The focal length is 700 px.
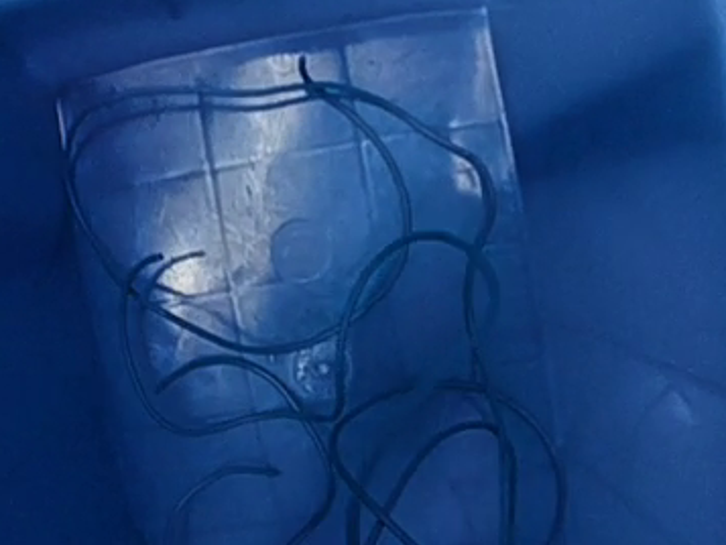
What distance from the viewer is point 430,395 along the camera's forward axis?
19.4cm

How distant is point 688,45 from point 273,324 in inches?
5.18

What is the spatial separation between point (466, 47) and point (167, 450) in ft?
0.464

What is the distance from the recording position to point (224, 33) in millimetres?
178

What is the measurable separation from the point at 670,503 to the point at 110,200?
159 millimetres

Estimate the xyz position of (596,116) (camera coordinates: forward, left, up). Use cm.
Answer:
(13.1, -4.6, 3.1)

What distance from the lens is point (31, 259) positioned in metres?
0.156

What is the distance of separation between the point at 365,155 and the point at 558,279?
6.2 cm

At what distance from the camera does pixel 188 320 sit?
19.0 cm

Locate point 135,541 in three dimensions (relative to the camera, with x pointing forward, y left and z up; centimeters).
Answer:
(18.5, 6.7, -7.7)

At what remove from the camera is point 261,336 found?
191 mm

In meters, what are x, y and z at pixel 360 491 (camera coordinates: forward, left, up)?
(0.195, 0.001, -0.063)

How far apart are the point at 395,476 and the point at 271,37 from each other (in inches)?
5.06

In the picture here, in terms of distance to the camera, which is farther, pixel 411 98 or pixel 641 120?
pixel 411 98

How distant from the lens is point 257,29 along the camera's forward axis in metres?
0.181

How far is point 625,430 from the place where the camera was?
0.465ft

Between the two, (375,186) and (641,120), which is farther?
(375,186)

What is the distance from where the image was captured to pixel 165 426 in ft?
0.626

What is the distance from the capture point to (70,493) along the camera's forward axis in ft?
0.498

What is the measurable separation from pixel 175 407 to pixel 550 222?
0.113m

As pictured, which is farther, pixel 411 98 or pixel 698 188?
pixel 411 98
